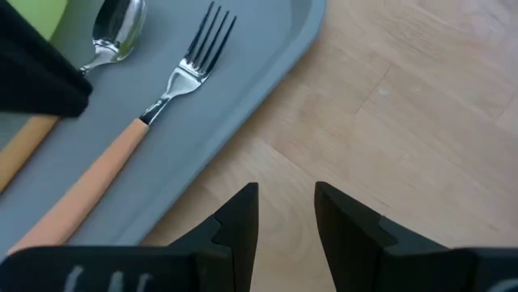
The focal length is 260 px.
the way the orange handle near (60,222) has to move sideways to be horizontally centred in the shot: right.
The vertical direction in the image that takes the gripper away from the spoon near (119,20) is down.
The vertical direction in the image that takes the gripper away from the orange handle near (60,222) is up.
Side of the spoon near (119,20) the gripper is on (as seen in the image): right
